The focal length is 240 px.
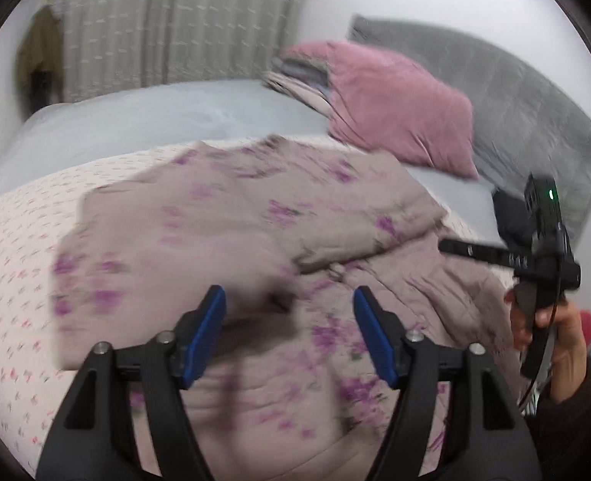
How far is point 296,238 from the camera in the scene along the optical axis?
25.7 cm

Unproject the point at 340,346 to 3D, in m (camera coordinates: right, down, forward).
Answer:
(0.040, 0.094, 0.192)

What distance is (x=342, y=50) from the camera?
1.817ft

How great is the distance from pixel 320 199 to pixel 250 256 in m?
0.17

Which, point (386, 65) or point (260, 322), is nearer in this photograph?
point (260, 322)

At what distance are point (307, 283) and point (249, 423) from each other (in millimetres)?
142

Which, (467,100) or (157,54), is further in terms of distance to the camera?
(157,54)

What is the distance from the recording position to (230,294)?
15.8 cm

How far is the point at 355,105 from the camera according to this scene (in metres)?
0.58

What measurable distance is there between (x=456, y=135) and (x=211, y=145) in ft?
2.40

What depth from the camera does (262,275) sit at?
0.569ft

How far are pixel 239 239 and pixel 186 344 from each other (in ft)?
0.42

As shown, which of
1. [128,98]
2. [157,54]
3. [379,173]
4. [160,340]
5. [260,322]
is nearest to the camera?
[160,340]

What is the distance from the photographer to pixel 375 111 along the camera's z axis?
564 millimetres

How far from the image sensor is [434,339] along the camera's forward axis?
8.36 inches

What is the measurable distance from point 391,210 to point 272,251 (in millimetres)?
209

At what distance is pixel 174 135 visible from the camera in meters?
0.48

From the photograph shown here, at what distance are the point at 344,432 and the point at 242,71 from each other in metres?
2.44

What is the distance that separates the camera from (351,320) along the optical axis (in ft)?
0.70

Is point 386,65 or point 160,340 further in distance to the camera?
point 386,65

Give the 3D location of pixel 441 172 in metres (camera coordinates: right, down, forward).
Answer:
(0.487, -0.224, 0.654)

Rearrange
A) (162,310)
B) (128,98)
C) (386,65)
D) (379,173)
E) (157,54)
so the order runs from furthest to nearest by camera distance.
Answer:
(157,54), (128,98), (386,65), (379,173), (162,310)

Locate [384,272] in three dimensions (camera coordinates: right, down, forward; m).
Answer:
(0.105, 0.038, 0.264)
